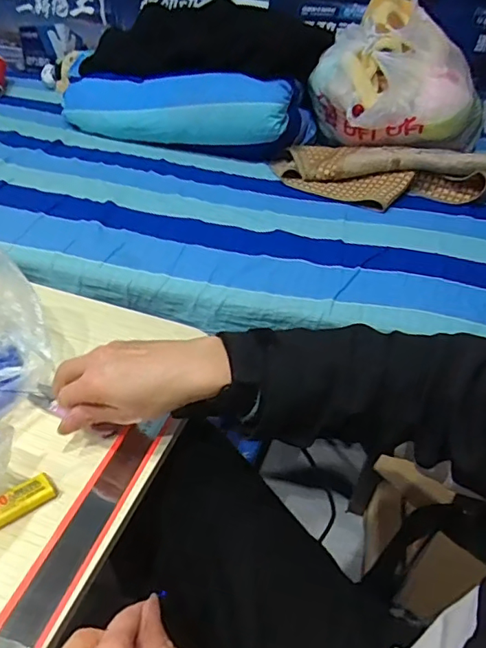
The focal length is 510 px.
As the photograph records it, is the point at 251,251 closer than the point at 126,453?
No

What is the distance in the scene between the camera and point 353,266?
2.437 ft

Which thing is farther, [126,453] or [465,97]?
[465,97]

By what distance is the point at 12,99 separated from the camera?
125.9cm

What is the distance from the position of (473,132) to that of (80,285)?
0.892m

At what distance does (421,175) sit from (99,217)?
60.3cm

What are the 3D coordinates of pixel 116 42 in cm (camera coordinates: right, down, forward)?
(-33.9, -75.3, 134.5)

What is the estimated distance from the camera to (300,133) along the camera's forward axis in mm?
1124

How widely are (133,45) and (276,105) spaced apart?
1.919 feet

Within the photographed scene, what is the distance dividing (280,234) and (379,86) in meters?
0.480

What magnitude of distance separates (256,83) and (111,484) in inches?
32.68

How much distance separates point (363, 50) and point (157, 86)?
43.3 cm

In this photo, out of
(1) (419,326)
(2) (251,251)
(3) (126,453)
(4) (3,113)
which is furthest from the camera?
(4) (3,113)

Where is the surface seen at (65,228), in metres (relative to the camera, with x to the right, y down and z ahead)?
(-0.276, -0.149, 0.783)

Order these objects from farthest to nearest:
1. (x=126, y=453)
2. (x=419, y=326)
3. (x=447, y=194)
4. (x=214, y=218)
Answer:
1. (x=447, y=194)
2. (x=214, y=218)
3. (x=419, y=326)
4. (x=126, y=453)

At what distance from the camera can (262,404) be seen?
396mm

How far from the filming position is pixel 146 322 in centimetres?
57.0

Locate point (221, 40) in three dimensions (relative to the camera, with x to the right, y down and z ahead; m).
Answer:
(-0.053, -0.681, 1.209)

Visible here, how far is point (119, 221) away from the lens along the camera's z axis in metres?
0.808

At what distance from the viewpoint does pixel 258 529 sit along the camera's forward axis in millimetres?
582

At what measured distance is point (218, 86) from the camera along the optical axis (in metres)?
1.014

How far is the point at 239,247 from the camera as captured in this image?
77.9cm

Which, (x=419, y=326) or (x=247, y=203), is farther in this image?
(x=247, y=203)
